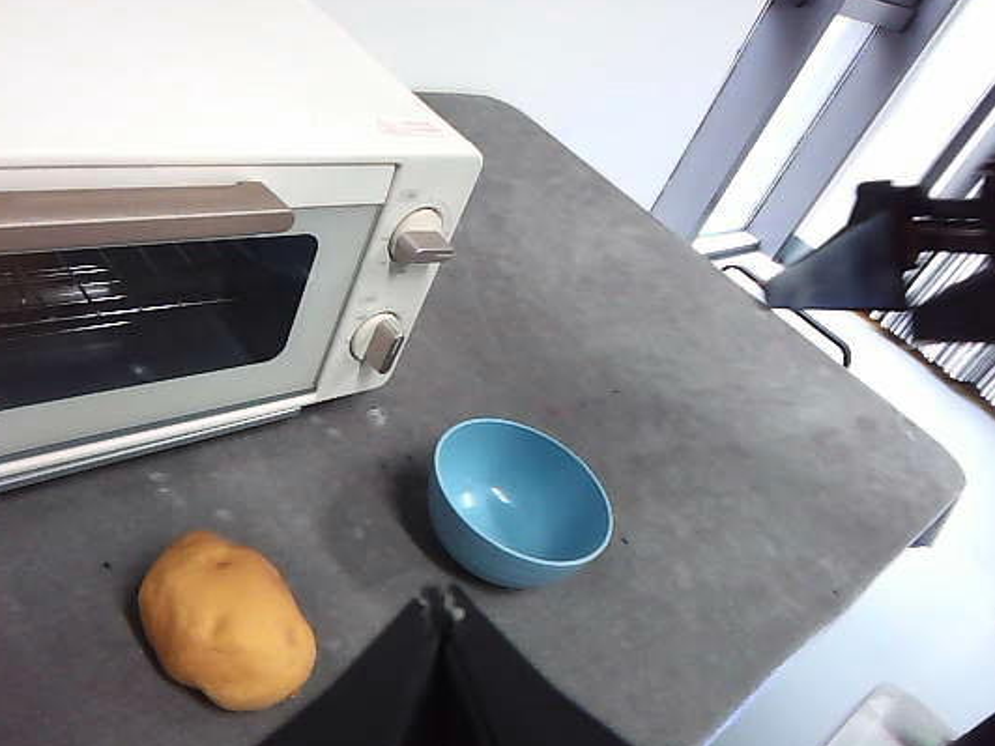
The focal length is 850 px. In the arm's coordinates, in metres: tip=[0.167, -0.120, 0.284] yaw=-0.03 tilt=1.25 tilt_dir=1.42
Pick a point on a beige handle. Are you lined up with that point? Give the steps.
Beige handle: at (58, 217)
Going straight down, the gripper lands: below the picture
Gap right in the picture ≈ -0.119 m
Gap up in the picture ≈ 0.215 m
Picture right, in the arm's axes = (cos(yaw), sin(yaw)) = (cos(-0.03), sin(-0.03)) = (1.000, -0.030)
Picture up, in the arm's axes = (-sin(yaw), cos(yaw)) = (0.030, 1.000)
Move = gap right × picture right + gap up × picture up = -0.119 × (1.000, -0.030) + 0.215 × (0.030, 1.000) = (-0.113, 0.219) m
Goal = tip + move = (0.167, -0.120) + (-0.113, 0.219) = (0.054, 0.099) m
Distance to move = √((-0.113)² + 0.219²) = 0.246 m
Lined up (within 0.02 m)? 0.246 ≥ 0.02, so no
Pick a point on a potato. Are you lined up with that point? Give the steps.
Potato: at (229, 632)
Going straight down, the gripper lands: below the picture
Gap right in the picture ≈ -0.021 m
Gap up in the picture ≈ 0.158 m
Picture right, in the arm's axes = (cos(yaw), sin(yaw)) = (cos(-0.03), sin(-0.03)) = (1.000, -0.030)
Picture up, in the arm's axes = (-sin(yaw), cos(yaw)) = (0.030, 1.000)
Move = gap right × picture right + gap up × picture up = -0.021 × (1.000, -0.030) + 0.158 × (0.030, 1.000) = (-0.016, 0.159) m
Goal = tip + move = (0.167, -0.120) + (-0.016, 0.159) = (0.151, 0.039) m
Distance to move = √((-0.016)² + 0.159²) = 0.160 m
Lined up (within 0.02 m)? 0.160 ≥ 0.02, so no
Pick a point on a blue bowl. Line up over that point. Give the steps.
Blue bowl: at (520, 507)
Going straight down, the gripper lands: below the picture
Gap right in the picture ≈ 0.149 m
Gap up in the picture ≈ 0.329 m
Picture right, in the arm's axes = (cos(yaw), sin(yaw)) = (cos(-0.03), sin(-0.03)) = (1.000, -0.030)
Picture up, in the arm's axes = (-sin(yaw), cos(yaw)) = (0.030, 1.000)
Move = gap right × picture right + gap up × picture up = 0.149 × (1.000, -0.030) + 0.329 × (0.030, 1.000) = (0.159, 0.325) m
Goal = tip + move = (0.167, -0.120) + (0.159, 0.325) = (0.326, 0.205) m
Distance to move = √(0.159² + 0.325²) = 0.362 m
Lined up to begin with (within 0.02 m)? 0.362 ≥ 0.02, so no
